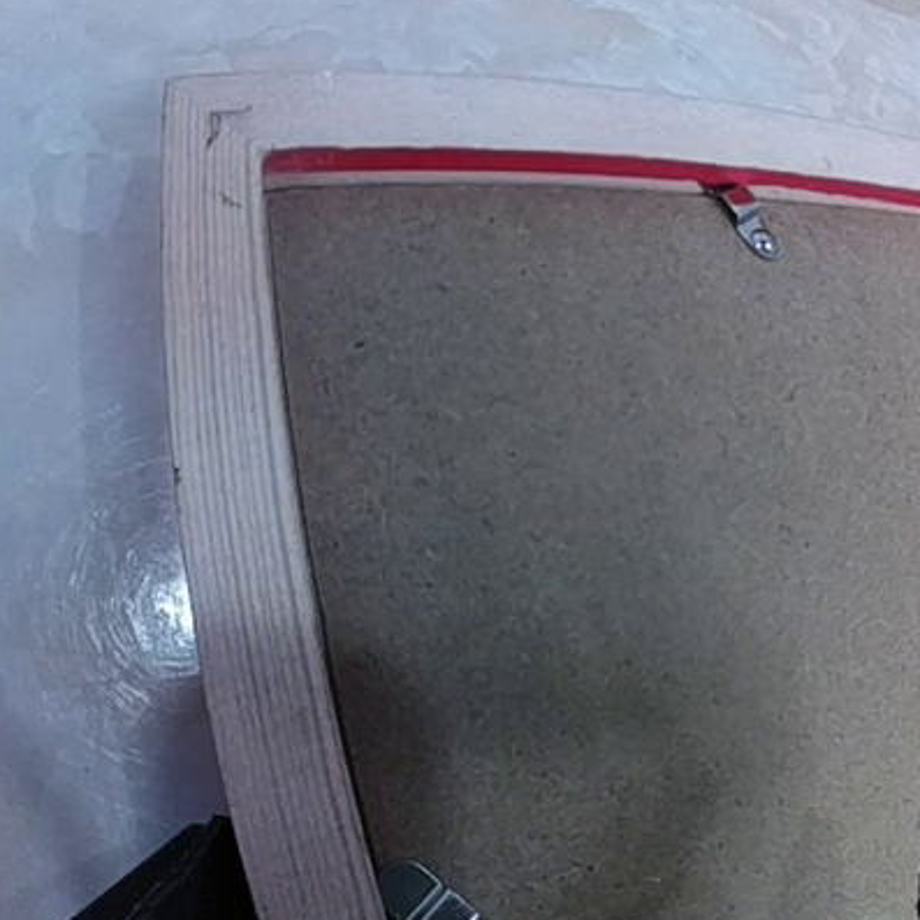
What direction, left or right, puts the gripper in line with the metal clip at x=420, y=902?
left
